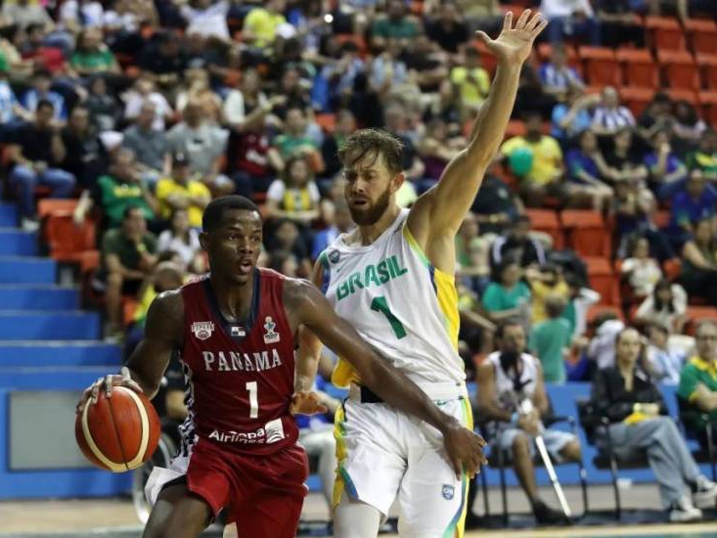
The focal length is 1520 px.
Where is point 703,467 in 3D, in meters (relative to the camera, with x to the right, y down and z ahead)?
(2.94, 1.69, 13.01)

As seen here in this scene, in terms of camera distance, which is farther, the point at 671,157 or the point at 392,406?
the point at 671,157

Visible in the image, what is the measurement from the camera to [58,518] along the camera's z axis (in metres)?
10.5

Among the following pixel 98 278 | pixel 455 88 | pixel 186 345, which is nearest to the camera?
pixel 186 345

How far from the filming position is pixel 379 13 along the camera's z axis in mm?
18443

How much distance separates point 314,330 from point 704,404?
23.1ft

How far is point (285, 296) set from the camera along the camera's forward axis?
17.0 ft

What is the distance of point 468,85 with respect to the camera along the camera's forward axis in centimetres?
1725

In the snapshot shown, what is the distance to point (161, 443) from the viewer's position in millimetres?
10037

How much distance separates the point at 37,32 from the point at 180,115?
1.72 meters

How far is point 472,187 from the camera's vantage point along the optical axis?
5245 millimetres

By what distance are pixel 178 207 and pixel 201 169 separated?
1.02 metres

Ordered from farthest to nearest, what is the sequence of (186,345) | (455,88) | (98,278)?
1. (455,88)
2. (98,278)
3. (186,345)

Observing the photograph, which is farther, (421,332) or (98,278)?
(98,278)

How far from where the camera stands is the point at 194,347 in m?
5.07

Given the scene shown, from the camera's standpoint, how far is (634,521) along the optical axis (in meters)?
10.7

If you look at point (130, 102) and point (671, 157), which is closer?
point (130, 102)

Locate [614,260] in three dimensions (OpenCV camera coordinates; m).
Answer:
(2.72, -0.09, 16.21)

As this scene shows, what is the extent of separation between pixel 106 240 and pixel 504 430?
3978 millimetres

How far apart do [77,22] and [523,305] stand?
19.2 ft

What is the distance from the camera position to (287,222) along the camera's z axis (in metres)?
13.2

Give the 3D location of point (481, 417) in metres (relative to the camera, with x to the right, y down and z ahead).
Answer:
(0.87, 1.04, 10.73)

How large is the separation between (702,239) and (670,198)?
1.42 meters
